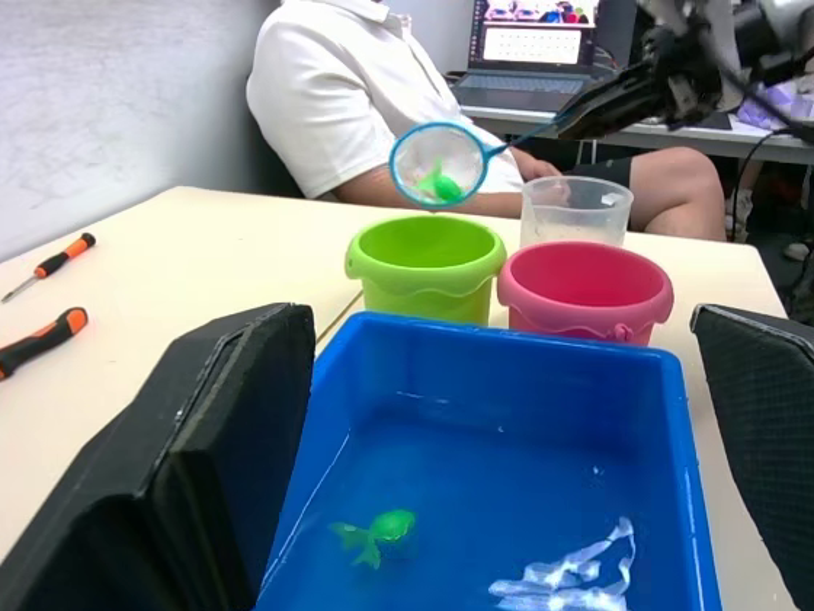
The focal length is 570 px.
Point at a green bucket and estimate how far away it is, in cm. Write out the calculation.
Position in the image: (428, 284)
Edges: (346, 254), (495, 275)
Size in the image = sqrt((495 - 346)^2 + (275 - 254)^2) = 150 px
Real size: about 10.2 cm
Distance = focal length * real size / size in the image = 570 * 10.2 / 150 = 38.8 cm
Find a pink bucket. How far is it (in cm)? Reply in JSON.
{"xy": [563, 287], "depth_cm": 41.8}
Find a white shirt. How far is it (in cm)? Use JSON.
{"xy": [343, 80], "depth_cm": 82.9}
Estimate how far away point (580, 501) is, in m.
0.302
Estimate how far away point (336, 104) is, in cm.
82.2
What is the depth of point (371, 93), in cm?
88.9
